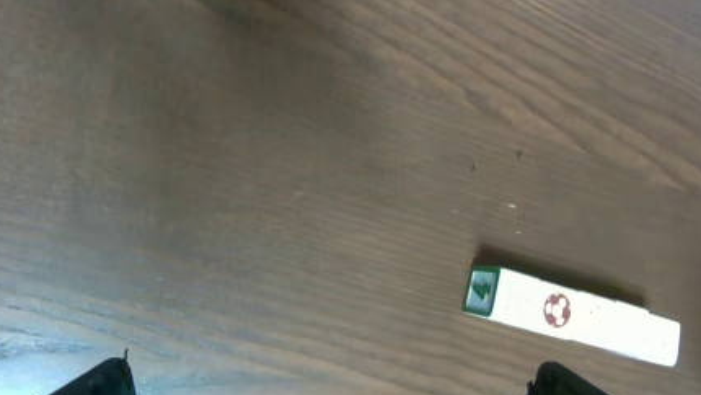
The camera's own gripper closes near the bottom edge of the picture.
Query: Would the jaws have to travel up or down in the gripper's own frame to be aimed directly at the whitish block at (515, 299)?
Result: down
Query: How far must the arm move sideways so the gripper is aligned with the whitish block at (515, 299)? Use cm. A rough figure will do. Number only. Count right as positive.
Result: +10
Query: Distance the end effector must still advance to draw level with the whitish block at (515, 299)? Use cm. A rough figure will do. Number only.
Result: 18
